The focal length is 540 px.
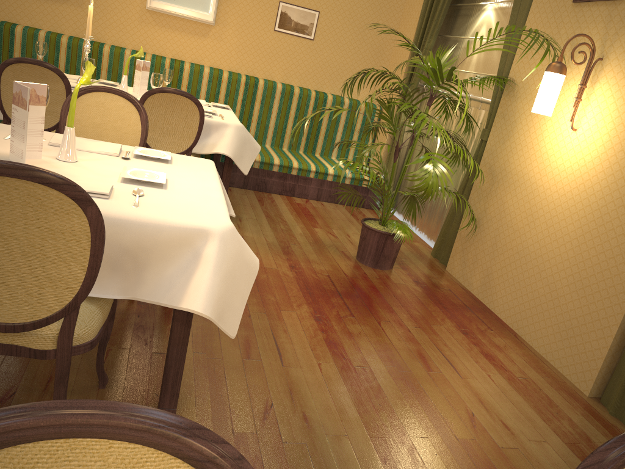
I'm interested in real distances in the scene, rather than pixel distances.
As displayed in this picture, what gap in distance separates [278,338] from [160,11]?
4005 mm

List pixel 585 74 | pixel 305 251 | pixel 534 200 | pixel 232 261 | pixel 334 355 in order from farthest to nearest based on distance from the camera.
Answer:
pixel 305 251 > pixel 534 200 > pixel 585 74 > pixel 334 355 > pixel 232 261

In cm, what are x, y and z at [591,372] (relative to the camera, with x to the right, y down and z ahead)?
(146, 73, 284)

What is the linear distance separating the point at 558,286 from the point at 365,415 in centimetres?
158

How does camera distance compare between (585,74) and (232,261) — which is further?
(585,74)

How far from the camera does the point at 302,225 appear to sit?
15.1ft

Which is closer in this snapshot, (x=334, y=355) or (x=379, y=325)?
(x=334, y=355)

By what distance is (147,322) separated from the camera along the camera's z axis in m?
2.55

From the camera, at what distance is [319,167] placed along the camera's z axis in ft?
17.9

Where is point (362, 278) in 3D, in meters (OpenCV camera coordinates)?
(0.35, 0.31, 3.73)

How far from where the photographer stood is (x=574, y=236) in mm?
3088

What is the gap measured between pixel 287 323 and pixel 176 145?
158cm

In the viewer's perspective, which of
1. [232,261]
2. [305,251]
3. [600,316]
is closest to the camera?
[232,261]

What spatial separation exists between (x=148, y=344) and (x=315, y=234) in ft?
7.39

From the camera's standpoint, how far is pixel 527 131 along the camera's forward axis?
3.60m

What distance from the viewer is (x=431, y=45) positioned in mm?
5273

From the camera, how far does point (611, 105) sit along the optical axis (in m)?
2.95

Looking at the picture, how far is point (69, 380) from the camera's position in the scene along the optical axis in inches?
80.1

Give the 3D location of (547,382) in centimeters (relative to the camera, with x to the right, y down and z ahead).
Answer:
(125, 79, 289)

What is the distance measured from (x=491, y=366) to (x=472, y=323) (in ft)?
1.73

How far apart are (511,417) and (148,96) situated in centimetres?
282

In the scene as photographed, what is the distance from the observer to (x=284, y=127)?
5.83m

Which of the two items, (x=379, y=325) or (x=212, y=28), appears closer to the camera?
(x=379, y=325)
